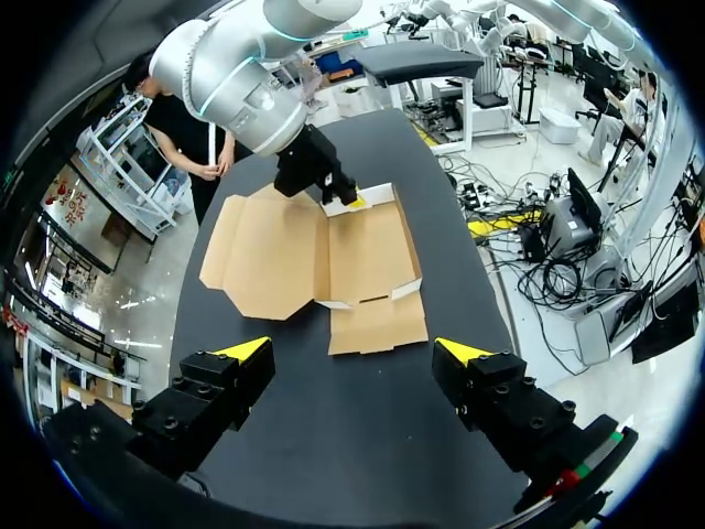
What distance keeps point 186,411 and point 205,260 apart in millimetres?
303

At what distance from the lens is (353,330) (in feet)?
1.067

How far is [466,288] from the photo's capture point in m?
0.306

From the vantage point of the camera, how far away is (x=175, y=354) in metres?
0.397

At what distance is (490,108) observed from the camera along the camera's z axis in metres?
1.270

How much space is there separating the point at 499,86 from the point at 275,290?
87.37 inches

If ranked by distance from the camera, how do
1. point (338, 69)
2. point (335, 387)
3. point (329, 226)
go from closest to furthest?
point (335, 387) < point (329, 226) < point (338, 69)

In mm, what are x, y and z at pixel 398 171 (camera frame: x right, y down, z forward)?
(93, -185, 464)

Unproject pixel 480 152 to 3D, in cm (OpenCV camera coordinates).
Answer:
(97.5, -81.8, 147.1)

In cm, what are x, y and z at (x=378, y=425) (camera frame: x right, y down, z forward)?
(3.1, 21.9, 24.6)

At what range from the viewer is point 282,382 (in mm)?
310

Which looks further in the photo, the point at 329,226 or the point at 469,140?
the point at 469,140

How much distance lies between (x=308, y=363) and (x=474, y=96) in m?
2.035

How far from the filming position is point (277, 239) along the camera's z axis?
347 millimetres

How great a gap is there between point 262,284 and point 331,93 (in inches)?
148.13

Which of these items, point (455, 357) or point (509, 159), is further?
point (509, 159)

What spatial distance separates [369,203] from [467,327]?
27.5 cm

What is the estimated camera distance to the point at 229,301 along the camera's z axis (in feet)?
1.384

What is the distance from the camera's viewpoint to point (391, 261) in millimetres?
361

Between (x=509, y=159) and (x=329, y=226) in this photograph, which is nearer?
(x=329, y=226)

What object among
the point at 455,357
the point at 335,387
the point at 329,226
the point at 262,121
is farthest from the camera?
the point at 329,226

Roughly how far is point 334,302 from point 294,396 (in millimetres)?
158

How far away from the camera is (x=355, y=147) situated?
558 mm
